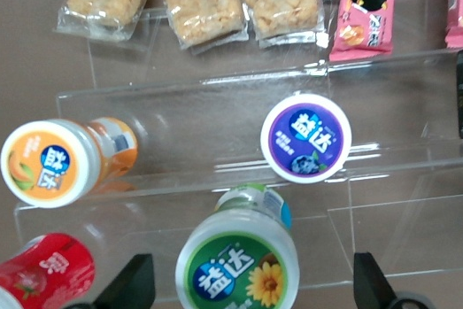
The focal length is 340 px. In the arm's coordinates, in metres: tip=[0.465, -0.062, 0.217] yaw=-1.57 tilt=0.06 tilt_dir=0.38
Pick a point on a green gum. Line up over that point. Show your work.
Green gum: at (237, 271)
Going straight down, the gripper lands at: (256, 256)
Gap right in the picture: about -0.008 m
Gap up in the picture: about -0.003 m
Picture right, in the arm's axes = (cos(yaw), sin(yaw)) = (cos(-1.57), sin(-1.57)) = (0.001, -1.000)
Picture up, in the arm's axes = (-sin(yaw), cos(yaw)) = (1.000, 0.001)
Move = gap right * picture right + gap up * picture up = -0.008 * (0.001, -1.000) + (-0.003) * (1.000, 0.001) = (-0.003, 0.008) m
Goal = tip + move = (0.465, -0.062) + (-0.003, 0.008) = (0.462, -0.054) m
Distance to move = sqrt((-0.003)^2 + 0.008^2) = 0.009 m
Already lined up (within 0.02 m)? 0.009 < 0.02, so yes
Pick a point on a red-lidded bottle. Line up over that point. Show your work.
Red-lidded bottle: at (35, 276)
Going straight down, the gripper lands at: (256, 256)
Gap right in the picture: about -0.127 m
Gap up in the picture: about -0.023 m
Picture right, in the arm's axes = (cos(yaw), sin(yaw)) = (cos(-1.57), sin(-1.57)) = (0.001, -1.000)
Picture up, in the arm's axes = (-sin(yaw), cos(yaw)) = (1.000, 0.001)
Move = gap right * picture right + gap up * picture up = -0.127 * (0.001, -1.000) + (-0.023) * (1.000, 0.001) = (-0.023, 0.127) m
Goal = tip + move = (0.465, -0.062) + (-0.023, 0.127) = (0.442, 0.065) m
Distance to move = sqrt((-0.023)^2 + 0.127^2) = 0.129 m
Already lined up (within 0.02 m)? 0.129 >= 0.02, so no
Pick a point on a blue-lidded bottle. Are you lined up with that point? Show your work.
Blue-lidded bottle: at (305, 139)
Going straight down, the gripper lands at: (256, 256)
Gap right in the picture: about 0.025 m
Gap up in the picture: about 0.049 m
Picture right, in the arm's axes = (cos(yaw), sin(yaw)) = (cos(-1.57), sin(-1.57)) = (0.001, -1.000)
Picture up, in the arm's axes = (-sin(yaw), cos(yaw)) = (1.000, 0.001)
Move = gap right * picture right + gap up * picture up = 0.025 * (0.001, -1.000) + 0.049 * (1.000, 0.001) = (0.049, -0.025) m
Goal = tip + move = (0.465, -0.062) + (0.049, -0.025) = (0.514, -0.087) m
Distance to move = sqrt(0.049^2 + (-0.025)^2) = 0.055 m
Lined up (within 0.02 m)? 0.055 >= 0.02, so no
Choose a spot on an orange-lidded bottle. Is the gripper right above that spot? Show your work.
Orange-lidded bottle: at (57, 162)
Going straight down, the gripper lands at: (256, 256)
Gap right in the picture: about -0.126 m
Gap up in the picture: about 0.038 m
Picture right, in the arm's axes = (cos(yaw), sin(yaw)) = (cos(-1.57), sin(-1.57)) = (0.001, -1.000)
Picture up, in the arm's axes = (-sin(yaw), cos(yaw)) = (1.000, 0.001)
Move = gap right * picture right + gap up * picture up = -0.126 * (0.001, -1.000) + 0.038 * (1.000, 0.001) = (0.038, 0.126) m
Goal = tip + move = (0.465, -0.062) + (0.038, 0.126) = (0.503, 0.064) m
Distance to move = sqrt(0.038^2 + 0.126^2) = 0.132 m
Lined up (within 0.02 m)? 0.132 >= 0.02, so no
